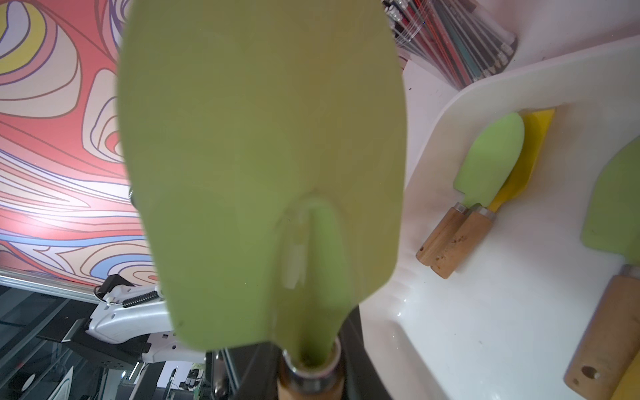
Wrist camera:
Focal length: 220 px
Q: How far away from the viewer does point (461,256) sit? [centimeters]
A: Maybe 25.9 cm.
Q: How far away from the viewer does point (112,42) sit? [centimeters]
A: Maybe 47.9 cm.
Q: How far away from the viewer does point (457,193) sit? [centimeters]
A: Maybe 31.0 cm.
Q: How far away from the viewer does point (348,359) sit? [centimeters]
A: Maybe 6.9 cm.
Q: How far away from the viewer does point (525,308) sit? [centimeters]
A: Maybe 20.4 cm.
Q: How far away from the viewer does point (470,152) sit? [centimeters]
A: Maybe 30.0 cm.
